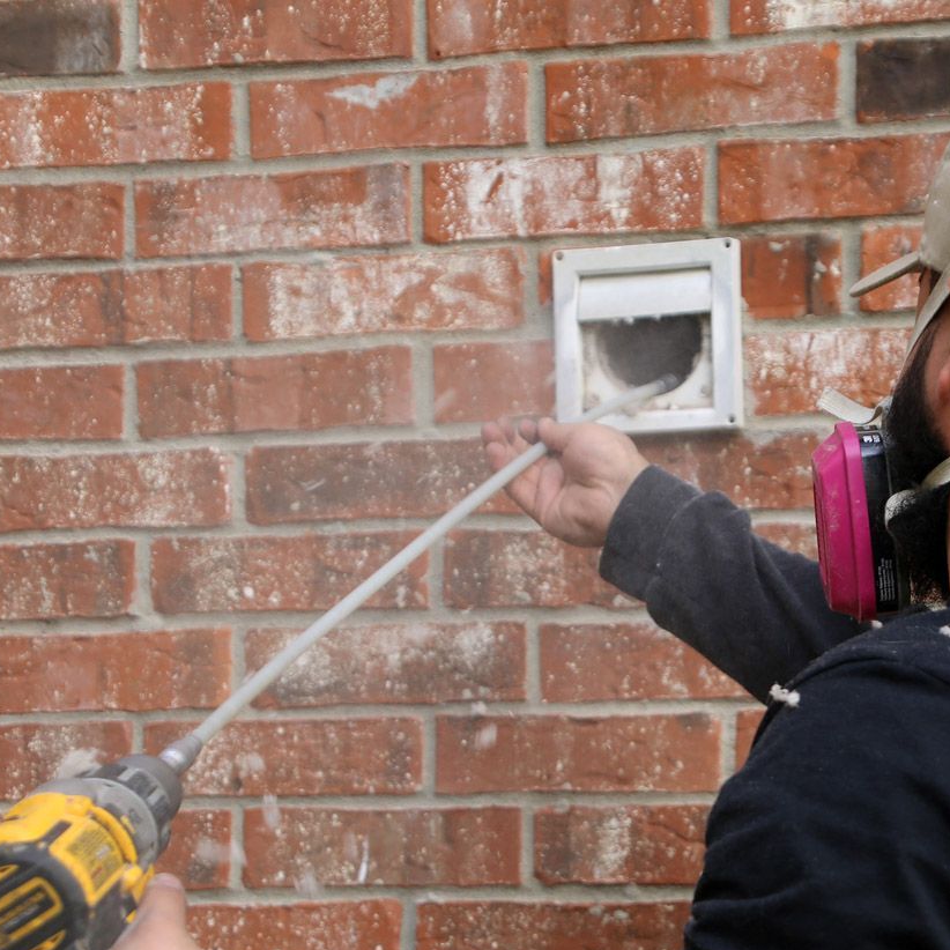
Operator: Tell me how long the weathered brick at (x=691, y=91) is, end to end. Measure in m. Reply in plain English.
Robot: It comes to about 0.20 metres.
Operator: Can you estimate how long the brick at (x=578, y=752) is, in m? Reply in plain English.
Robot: 0.19 metres end to end.
